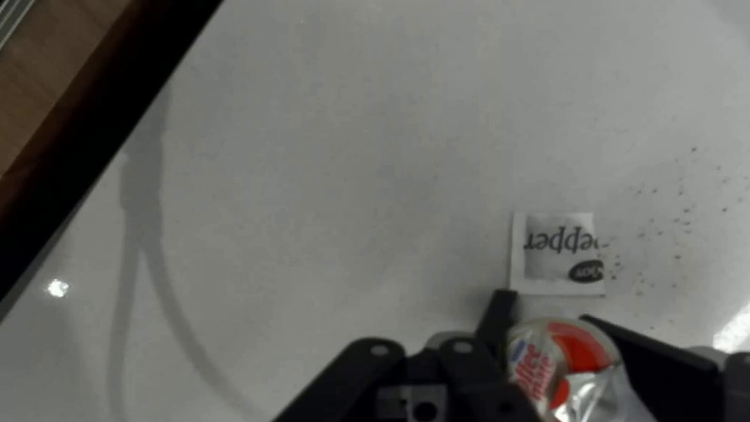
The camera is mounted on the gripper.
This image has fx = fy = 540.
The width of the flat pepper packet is 2.8 centimeters.
